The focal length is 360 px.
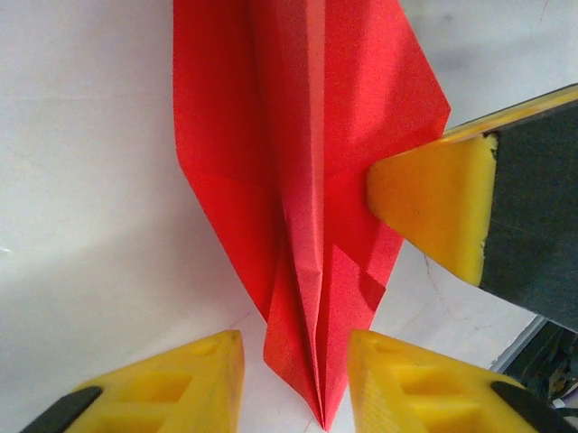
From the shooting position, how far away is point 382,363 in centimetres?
7.2

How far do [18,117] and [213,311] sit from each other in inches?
2.77

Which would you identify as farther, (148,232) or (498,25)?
(498,25)

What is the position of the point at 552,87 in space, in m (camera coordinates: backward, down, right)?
(-0.215, -0.078, 0.161)

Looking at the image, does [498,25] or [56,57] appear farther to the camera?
[498,25]

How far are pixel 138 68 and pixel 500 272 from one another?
0.096m

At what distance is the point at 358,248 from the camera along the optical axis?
0.114m

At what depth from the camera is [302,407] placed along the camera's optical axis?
0.470 ft

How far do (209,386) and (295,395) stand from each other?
0.284 feet

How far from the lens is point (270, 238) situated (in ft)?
0.345

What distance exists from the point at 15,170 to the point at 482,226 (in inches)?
3.99

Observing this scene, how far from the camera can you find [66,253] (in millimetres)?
83

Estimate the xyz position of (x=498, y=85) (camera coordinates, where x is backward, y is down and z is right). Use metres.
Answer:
(-0.178, -0.066, 0.106)

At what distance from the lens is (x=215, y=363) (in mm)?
72

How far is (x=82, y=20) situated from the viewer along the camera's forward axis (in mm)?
76

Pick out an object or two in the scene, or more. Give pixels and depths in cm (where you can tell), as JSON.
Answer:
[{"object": "table", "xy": [80, 225], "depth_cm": 8.4}, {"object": "paper plane", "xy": [307, 135]}]

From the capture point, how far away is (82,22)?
76 mm
